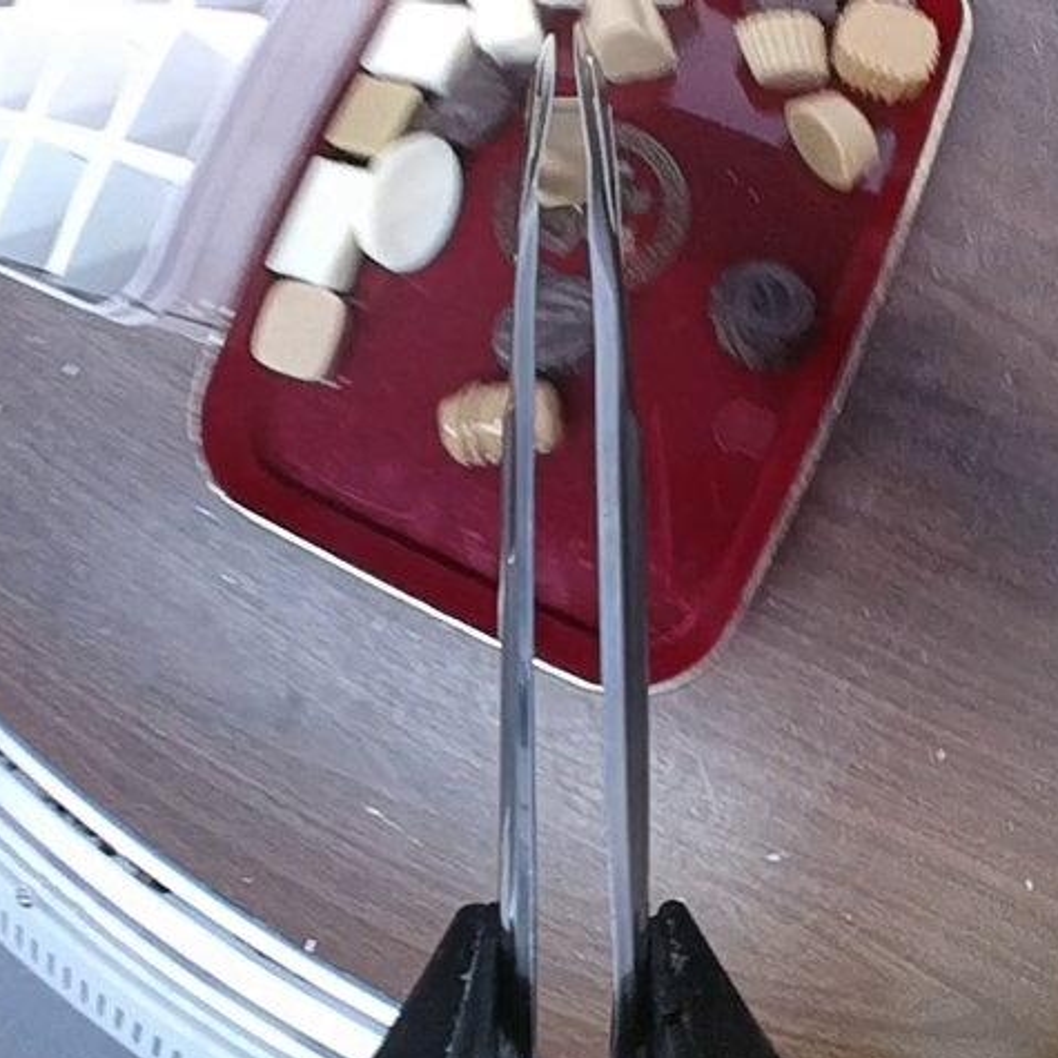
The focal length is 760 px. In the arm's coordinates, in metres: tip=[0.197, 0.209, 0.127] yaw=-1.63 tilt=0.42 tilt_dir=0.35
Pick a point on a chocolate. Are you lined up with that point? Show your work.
Chocolate: at (760, 306)
Spot straight below the gripper: (645, 705)
Offset right in the image: about 0.033 m
Offset up in the image: about 0.106 m
Image right, in the arm's axes = (cos(yaw), sin(yaw)) = (cos(-1.63), sin(-1.63)) = (-0.059, -0.998)
Image up, in the arm's axes = (-sin(yaw), cos(yaw)) = (0.998, -0.059)
Move = offset right * image right + offset up * image up = 0.033 * (-0.059, -0.998) + 0.106 * (0.998, -0.059) = (0.104, -0.039) m
Target = tip + move = (0.197, 0.209) + (0.104, -0.039) = (0.301, 0.170) m
Length of the move = sqrt(0.104^2 + (-0.039)^2) = 0.111 m
Lined up (within 0.02 m)? 0.111 >= 0.02, so no
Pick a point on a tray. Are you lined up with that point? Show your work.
Tray: at (344, 466)
Spot straight below the gripper: (645, 705)
Offset right in the image: about -0.087 m
Offset up in the image: about 0.070 m
Image right, in the arm's axes = (cos(yaw), sin(yaw)) = (cos(-1.63), sin(-1.63)) = (-0.059, -0.998)
Image up, in the arm's axes = (-sin(yaw), cos(yaw)) = (0.998, -0.059)
Move = offset right * image right + offset up * image up = -0.087 * (-0.059, -0.998) + 0.070 * (0.998, -0.059) = (0.075, 0.083) m
Target = tip + move = (0.197, 0.209) + (0.075, 0.083) = (0.272, 0.292) m
Length of the move = sqrt(0.075^2 + 0.083^2) = 0.112 m
Lined up (within 0.02 m)? 0.112 >= 0.02, so no
